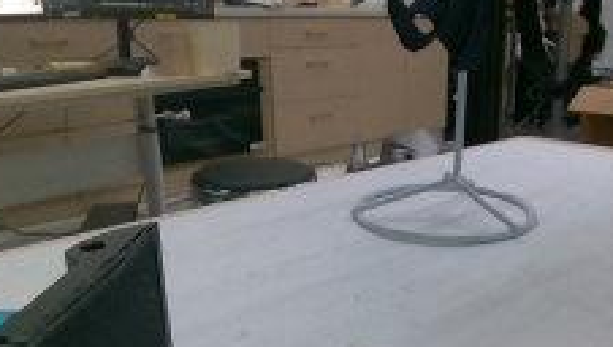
which is nearer, the spot at pixel x=359, y=334 or the spot at pixel x=581, y=139
a. the spot at pixel x=359, y=334
b. the spot at pixel x=581, y=139
a
Does the camera see the spot at pixel x=96, y=74 at a greater distance than the spot at pixel x=9, y=109?
a. Yes
b. No
a
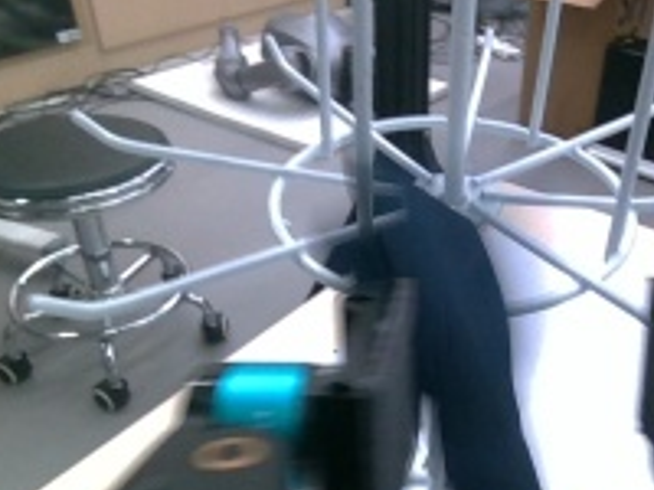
which is nearer, the spot at pixel x=197, y=11 or the spot at pixel x=619, y=37
a. the spot at pixel x=197, y=11
b. the spot at pixel x=619, y=37
b
Does the camera see the spot at pixel x=89, y=138 at a greater distance than the spot at pixel x=259, y=17?
a. No
b. Yes
a
